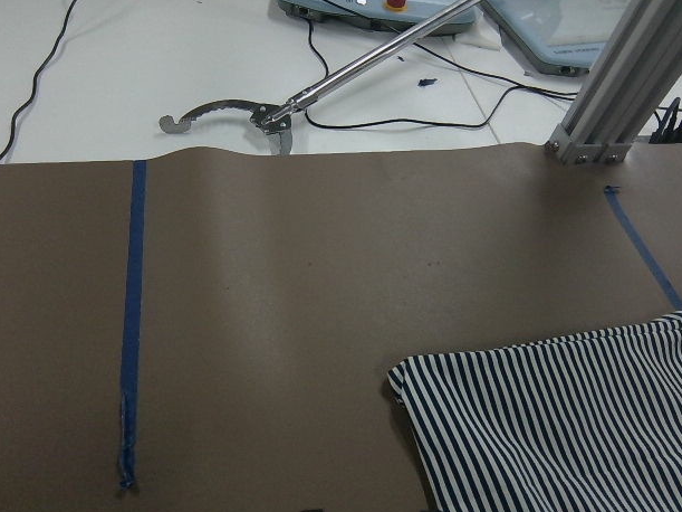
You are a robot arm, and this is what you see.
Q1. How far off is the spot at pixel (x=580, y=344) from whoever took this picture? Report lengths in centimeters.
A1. About 35.7 cm from the camera.

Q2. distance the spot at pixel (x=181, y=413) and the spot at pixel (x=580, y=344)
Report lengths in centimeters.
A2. Approximately 26.6 cm.

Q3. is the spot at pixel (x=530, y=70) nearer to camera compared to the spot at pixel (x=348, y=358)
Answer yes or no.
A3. no

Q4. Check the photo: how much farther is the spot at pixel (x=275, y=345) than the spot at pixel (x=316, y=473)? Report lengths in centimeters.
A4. That's about 4.4 cm.

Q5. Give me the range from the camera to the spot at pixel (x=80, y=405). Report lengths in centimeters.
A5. 29.7 cm.

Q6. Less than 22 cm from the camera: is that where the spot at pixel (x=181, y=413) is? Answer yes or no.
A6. no

